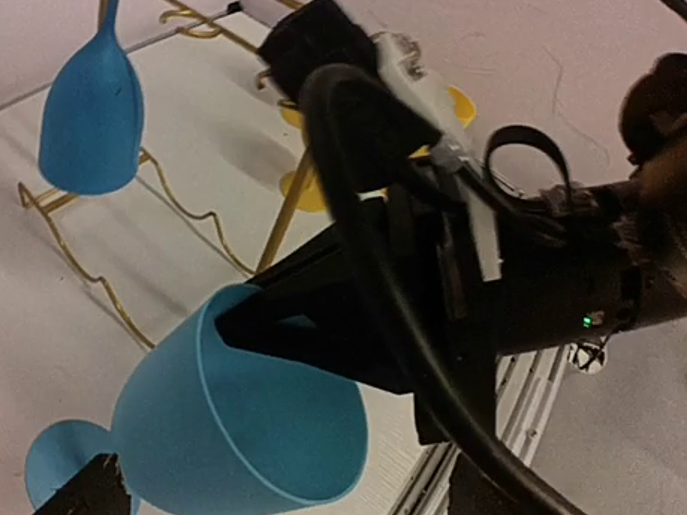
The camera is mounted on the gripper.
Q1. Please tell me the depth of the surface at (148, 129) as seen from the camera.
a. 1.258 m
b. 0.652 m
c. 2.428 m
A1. b

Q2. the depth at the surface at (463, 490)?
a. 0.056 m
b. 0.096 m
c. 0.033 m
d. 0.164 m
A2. b

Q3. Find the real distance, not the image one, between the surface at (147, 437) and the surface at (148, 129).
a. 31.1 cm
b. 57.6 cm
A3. b

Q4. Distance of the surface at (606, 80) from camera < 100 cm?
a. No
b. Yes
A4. b

